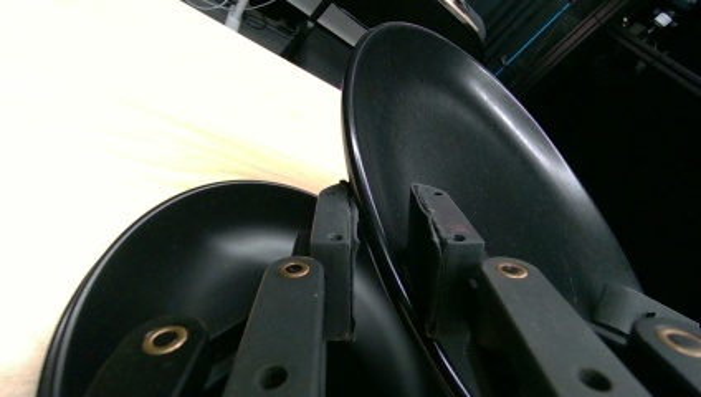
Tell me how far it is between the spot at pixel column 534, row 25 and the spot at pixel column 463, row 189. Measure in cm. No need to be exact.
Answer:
~215 cm
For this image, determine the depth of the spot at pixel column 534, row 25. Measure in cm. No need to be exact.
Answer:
~190 cm
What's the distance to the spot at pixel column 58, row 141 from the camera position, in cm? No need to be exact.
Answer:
~20 cm
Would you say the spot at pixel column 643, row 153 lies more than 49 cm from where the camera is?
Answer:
yes
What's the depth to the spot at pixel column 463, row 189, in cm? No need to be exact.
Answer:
~19 cm
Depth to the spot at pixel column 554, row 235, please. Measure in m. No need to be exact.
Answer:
~0.21 m
